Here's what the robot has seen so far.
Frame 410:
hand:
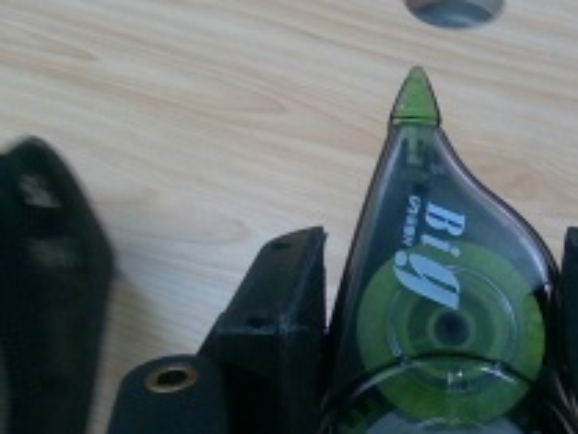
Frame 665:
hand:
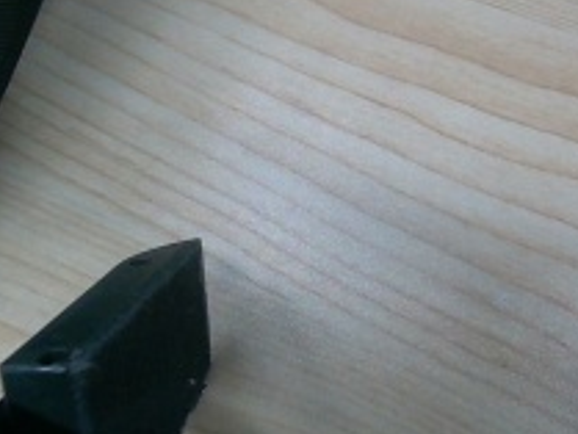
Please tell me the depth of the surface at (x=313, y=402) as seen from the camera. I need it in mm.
Roughly 100 millimeters.
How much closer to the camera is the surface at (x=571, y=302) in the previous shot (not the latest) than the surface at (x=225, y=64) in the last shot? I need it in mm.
53 millimeters.
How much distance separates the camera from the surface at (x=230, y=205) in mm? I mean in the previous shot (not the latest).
Roughly 235 millimeters.
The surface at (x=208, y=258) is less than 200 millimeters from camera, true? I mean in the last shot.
Yep.
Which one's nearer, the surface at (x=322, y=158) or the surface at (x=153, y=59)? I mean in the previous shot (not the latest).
The surface at (x=322, y=158).
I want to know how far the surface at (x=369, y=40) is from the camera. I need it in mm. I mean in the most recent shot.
Roughly 139 millimeters.
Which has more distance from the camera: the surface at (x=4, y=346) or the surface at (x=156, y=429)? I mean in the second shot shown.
The surface at (x=4, y=346).
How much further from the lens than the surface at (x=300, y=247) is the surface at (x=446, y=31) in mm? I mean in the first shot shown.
Roughly 185 millimeters.
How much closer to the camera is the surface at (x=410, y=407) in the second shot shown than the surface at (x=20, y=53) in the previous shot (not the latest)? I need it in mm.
211 millimeters.
